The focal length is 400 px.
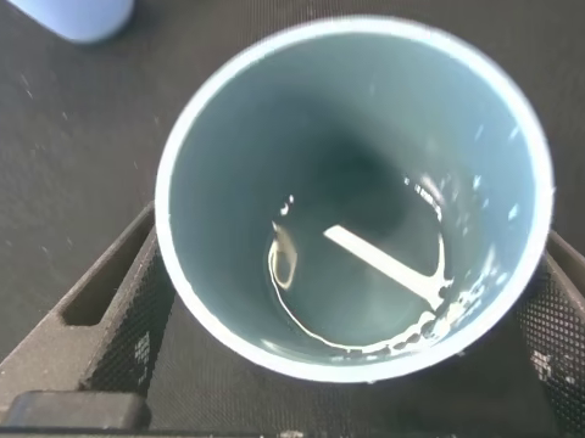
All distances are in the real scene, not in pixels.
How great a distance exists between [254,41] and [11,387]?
7.59 inches

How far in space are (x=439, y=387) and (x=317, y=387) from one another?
4.7cm

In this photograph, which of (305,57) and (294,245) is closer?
(305,57)

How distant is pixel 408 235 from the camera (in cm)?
15.1

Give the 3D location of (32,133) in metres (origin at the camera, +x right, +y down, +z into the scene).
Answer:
(-0.143, -0.047, 0.224)

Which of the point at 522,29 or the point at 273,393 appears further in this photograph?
the point at 522,29

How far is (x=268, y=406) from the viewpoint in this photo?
0.509ft

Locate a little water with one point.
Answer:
(363, 286)

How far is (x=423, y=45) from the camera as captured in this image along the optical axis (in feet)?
0.261

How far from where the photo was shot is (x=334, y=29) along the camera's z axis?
0.275ft

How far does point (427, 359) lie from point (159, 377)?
5.43 inches

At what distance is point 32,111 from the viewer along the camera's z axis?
22.9 cm

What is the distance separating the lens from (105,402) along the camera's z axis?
6.6 cm

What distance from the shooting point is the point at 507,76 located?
18.1 centimetres

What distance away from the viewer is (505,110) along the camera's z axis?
7.4cm

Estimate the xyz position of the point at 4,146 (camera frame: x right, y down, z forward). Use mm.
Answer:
(-159, -40, 224)

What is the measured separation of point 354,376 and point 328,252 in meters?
0.097

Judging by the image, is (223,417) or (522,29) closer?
(223,417)
